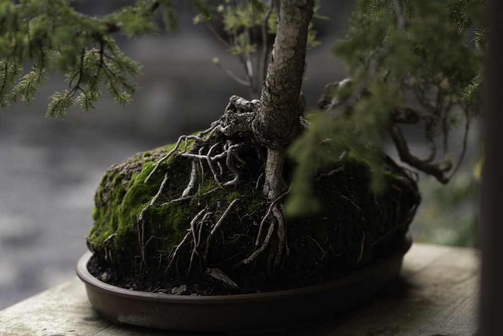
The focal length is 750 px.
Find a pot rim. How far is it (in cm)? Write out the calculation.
Pixel: (239, 297)
Edge pixels: (81, 279), (408, 249)
Span in pixels = sqrt((408 - 81)^2 + (279 - 249)^2) = 328 px
Real span: about 29.2 cm
Distance from the camera = focal length * real span / span in pixels = 750 * 29.2 / 328 = 66.8 cm
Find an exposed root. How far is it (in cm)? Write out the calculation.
Pixel: (142, 221)
Edge pixels: (141, 264), (166, 172)
Span in pixels = sqrt((166 - 141)^2 + (264 - 172)^2) = 95 px
Real span: about 8.7 cm
Distance from the camera = focal length * real span / span in pixels = 750 * 8.7 / 95 = 68.7 cm
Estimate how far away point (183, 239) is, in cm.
66.7
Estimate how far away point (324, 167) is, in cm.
71.8
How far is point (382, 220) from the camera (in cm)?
75.2
